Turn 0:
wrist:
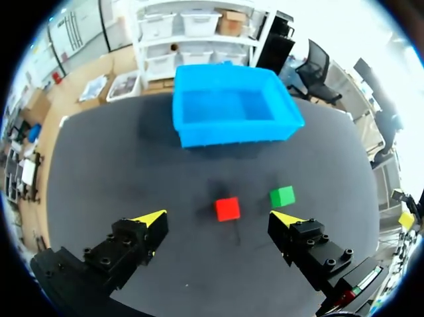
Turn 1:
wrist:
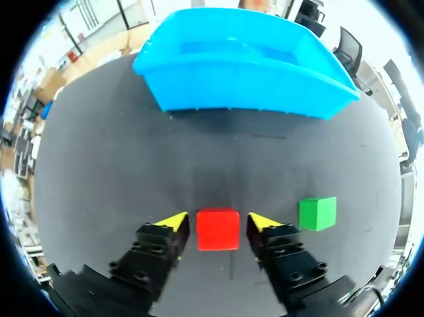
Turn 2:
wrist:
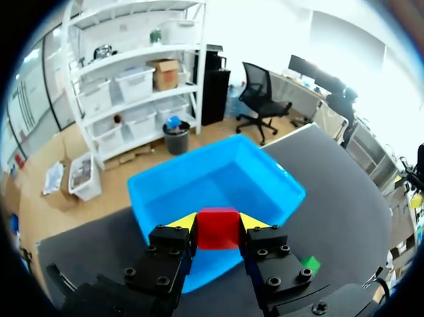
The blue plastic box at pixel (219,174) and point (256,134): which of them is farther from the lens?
Out of the blue plastic box at pixel (219,174) and point (256,134), the one further from the camera is point (256,134).

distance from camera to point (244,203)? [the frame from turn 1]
Point (244,203) lies at roughly 4.8 in from the camera.

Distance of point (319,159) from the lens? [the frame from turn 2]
Seen from the camera, point (319,159) lies at a depth of 14.8 in.

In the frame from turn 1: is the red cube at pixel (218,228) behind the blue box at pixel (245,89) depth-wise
no

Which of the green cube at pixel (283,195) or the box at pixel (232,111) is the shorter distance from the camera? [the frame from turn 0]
Comparing the green cube at pixel (283,195) with the box at pixel (232,111), the nearer to the camera is the green cube.

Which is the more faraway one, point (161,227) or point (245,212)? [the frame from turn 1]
Of point (161,227) and point (245,212), the more distant from the viewpoint is point (245,212).

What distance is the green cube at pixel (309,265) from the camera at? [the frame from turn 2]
The green cube at pixel (309,265) sits 5.6 in from the camera.

